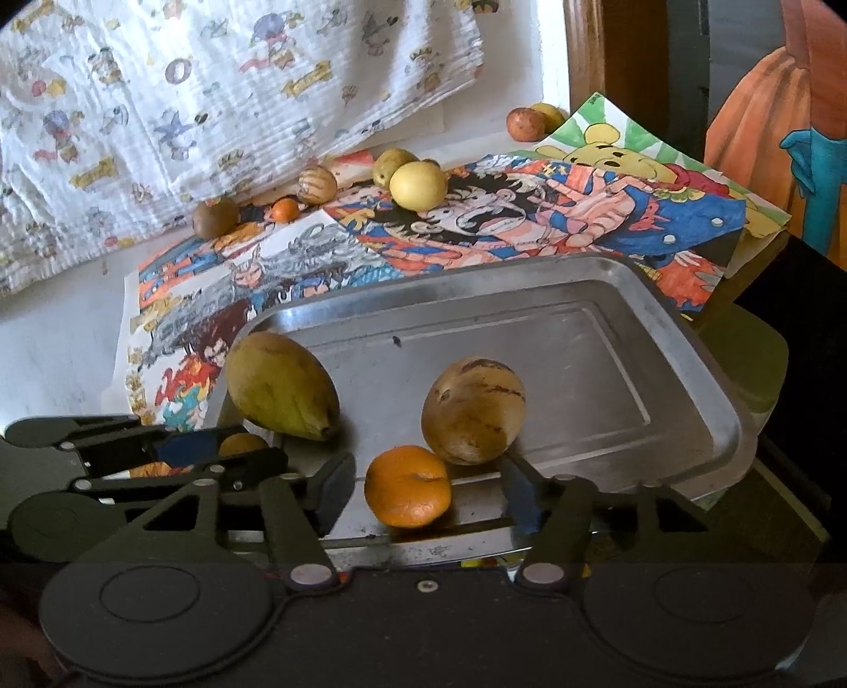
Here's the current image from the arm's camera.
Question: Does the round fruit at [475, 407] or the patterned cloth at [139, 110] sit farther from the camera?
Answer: patterned cloth

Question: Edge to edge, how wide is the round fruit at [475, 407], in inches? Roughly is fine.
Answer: 2

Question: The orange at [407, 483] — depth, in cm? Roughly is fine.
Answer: 16

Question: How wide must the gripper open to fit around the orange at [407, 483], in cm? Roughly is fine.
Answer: 4

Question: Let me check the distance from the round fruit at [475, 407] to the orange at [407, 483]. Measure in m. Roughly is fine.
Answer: 0.04

